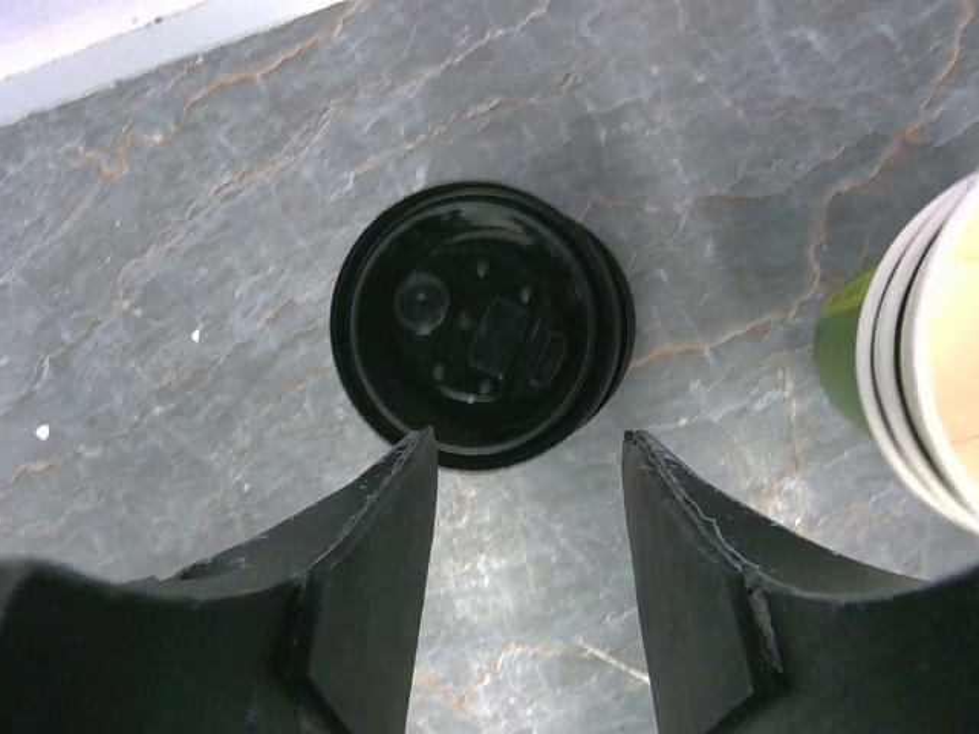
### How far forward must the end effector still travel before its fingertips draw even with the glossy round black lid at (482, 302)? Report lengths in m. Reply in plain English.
Ignoring sideways offset, the glossy round black lid at (482, 302) is ahead of the fingertips along the approach axis by 0.076 m.

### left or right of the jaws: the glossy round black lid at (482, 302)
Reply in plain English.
The glossy round black lid at (482, 302) is positioned to the gripper's left.

